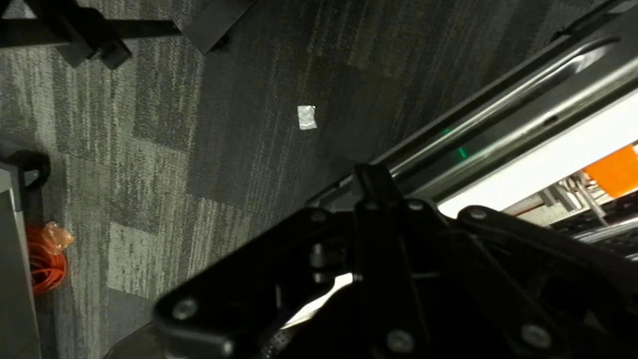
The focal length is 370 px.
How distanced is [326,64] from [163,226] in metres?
0.804

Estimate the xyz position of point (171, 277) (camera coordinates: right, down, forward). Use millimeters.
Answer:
(-559, 363, 1371)

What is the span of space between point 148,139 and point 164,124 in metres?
0.085

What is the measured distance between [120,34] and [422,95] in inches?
32.69

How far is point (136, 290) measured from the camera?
1.426 metres

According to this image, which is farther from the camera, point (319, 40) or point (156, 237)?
point (156, 237)

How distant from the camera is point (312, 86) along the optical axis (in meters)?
1.031

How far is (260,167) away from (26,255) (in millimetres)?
923

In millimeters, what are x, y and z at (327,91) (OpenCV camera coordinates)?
(19, -252, 1031)

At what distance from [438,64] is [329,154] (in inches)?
15.27

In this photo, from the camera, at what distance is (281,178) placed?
3.767ft

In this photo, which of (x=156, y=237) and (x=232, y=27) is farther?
(x=156, y=237)

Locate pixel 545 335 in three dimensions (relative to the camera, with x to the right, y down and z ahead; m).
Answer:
(0.042, 0.029, 0.069)

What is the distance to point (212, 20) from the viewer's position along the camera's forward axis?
0.943 metres

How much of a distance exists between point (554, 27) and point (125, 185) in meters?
1.352

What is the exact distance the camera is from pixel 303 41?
3.252 ft

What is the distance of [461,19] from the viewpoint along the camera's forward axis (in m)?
0.916

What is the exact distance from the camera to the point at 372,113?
1033mm

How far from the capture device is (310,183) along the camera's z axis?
1.137 m

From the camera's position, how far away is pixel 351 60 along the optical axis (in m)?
0.991
